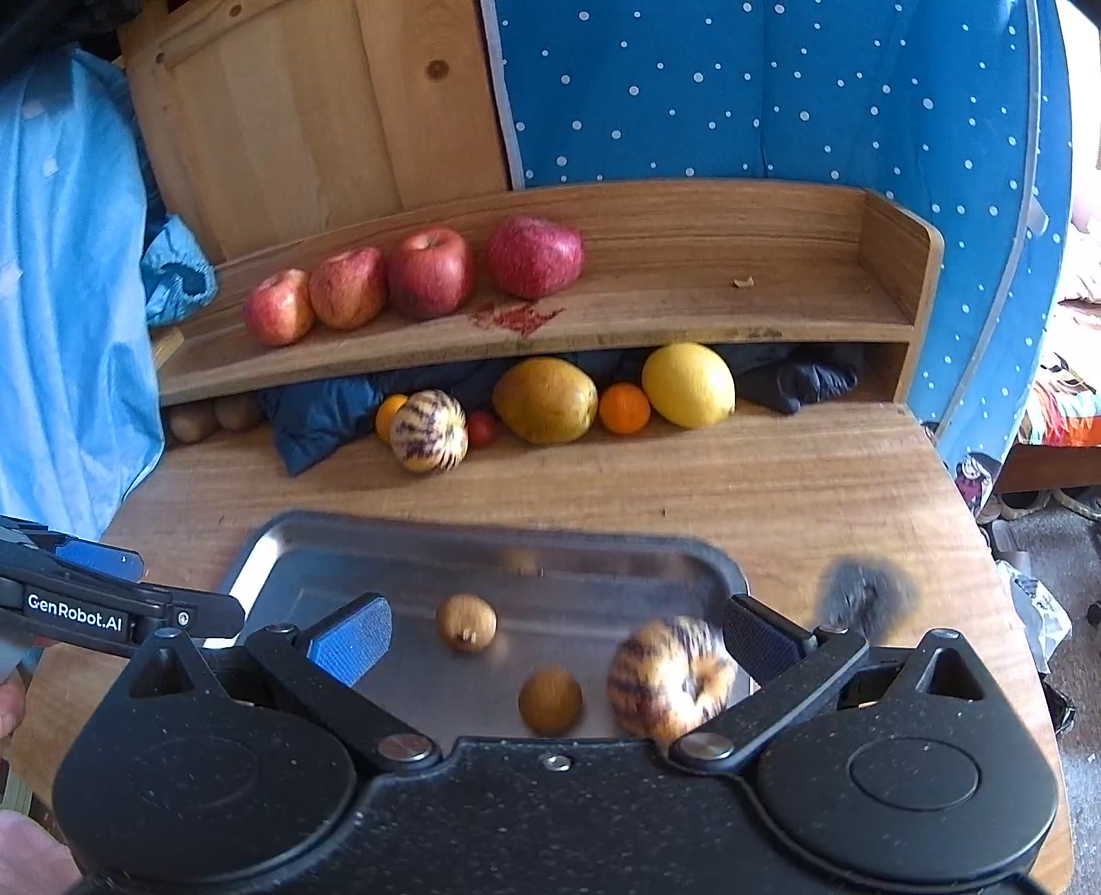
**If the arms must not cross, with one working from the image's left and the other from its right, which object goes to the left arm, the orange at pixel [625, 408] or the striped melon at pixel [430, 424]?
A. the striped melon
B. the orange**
A.

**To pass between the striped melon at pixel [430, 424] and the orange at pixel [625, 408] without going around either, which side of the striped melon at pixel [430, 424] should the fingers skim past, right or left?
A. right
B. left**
A.

